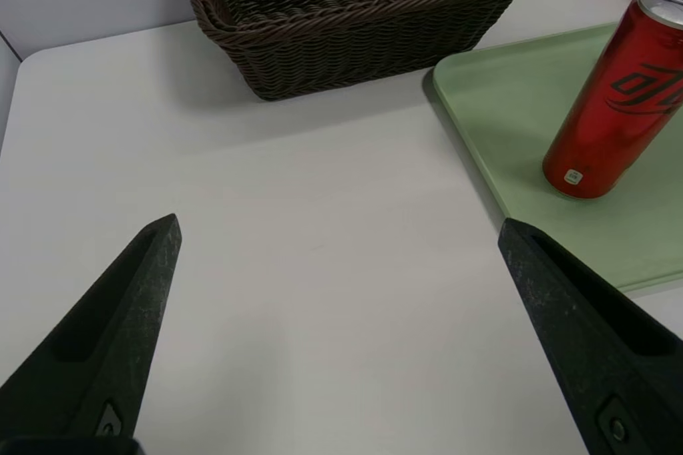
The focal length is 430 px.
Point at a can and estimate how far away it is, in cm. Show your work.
Location: (621, 107)
Opposite edges: (599, 56), (672, 117)
Size in pixels = √((672 − 599)² + (117 − 56)²) = 95 px
Real size ≈ 5.8 cm
Depth = focal length × real size ÷ size in pixels = 430 × 5.8 ÷ 95 = 26.3 cm
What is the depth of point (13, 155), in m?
0.420
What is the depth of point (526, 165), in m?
0.364
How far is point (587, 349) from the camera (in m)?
0.083
